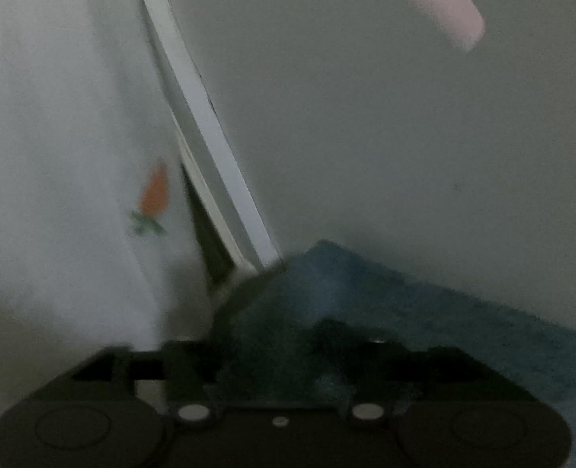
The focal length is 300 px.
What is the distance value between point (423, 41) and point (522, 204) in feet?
0.314

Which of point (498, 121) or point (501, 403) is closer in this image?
point (501, 403)

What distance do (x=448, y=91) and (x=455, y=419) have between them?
139mm

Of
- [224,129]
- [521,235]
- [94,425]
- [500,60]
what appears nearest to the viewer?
[94,425]

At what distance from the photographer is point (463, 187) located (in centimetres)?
14.4

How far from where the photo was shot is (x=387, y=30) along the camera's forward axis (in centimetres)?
12.1

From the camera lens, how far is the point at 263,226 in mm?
313

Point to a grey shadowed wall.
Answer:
(396, 135)

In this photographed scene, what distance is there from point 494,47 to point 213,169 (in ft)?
0.800

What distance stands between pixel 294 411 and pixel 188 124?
0.830ft

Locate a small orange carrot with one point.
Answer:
[153,196]

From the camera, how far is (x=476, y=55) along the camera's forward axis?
9.7 cm

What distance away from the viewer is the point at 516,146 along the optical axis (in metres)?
0.106

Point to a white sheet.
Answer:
(57, 175)

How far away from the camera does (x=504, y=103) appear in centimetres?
10.0

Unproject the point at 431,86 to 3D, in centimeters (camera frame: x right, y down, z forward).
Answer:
(7.3, -7.6, 12.5)

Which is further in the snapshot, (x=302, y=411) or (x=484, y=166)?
(x=484, y=166)

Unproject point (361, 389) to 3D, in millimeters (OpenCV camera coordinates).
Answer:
(19, 38, 65)

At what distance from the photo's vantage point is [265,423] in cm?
5.4

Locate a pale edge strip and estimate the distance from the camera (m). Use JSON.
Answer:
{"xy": [213, 135], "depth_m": 0.263}

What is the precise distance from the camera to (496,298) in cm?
15.8
